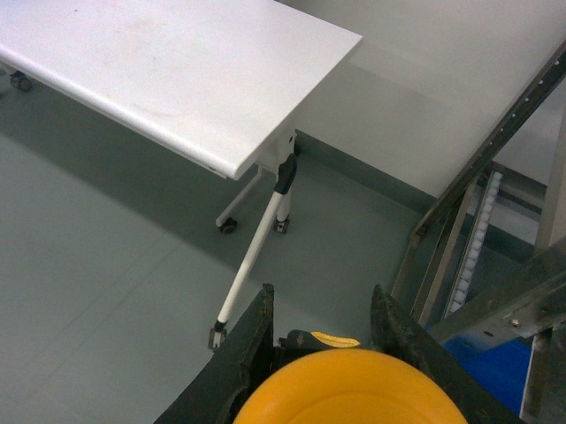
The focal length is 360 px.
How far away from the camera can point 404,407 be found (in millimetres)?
63

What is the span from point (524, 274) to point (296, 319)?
804 millimetres

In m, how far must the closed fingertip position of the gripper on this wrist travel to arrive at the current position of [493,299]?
0.45

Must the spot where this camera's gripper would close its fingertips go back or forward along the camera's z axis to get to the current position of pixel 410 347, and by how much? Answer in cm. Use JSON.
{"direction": "back", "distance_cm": 2.9}

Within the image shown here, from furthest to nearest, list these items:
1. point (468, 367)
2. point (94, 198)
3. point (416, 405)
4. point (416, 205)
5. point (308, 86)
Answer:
point (416, 205), point (94, 198), point (468, 367), point (308, 86), point (416, 405)

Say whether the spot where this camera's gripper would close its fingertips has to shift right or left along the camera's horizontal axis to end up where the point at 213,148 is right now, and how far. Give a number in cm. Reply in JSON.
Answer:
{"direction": "left", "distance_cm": 11.6}

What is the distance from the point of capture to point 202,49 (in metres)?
0.63

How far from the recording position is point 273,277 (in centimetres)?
120.6

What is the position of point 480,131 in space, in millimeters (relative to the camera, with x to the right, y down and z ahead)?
(611, -288, 1121)

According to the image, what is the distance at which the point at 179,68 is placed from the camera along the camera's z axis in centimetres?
58.7

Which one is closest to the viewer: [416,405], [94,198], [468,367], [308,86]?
[416,405]

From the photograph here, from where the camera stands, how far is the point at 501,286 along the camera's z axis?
452 mm

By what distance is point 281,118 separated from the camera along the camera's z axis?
55.1 cm

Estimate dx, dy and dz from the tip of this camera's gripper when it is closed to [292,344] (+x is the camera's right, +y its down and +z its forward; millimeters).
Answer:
(-8, 10, -8)

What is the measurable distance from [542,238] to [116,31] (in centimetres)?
75.4

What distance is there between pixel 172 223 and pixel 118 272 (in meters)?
0.24

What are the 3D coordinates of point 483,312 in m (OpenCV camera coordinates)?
(0.259, 0.124, 0.468)

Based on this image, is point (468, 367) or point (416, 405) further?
point (468, 367)

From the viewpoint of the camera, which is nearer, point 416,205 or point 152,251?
point 152,251

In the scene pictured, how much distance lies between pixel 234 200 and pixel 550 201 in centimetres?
94.9

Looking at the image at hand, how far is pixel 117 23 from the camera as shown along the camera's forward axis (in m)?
0.64

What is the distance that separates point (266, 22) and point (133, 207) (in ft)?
2.77

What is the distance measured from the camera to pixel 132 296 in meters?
1.09

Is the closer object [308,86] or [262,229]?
[308,86]

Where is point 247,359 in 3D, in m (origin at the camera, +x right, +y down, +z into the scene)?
(-0.008, 0.027, 0.067)

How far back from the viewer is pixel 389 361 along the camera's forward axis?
67 millimetres
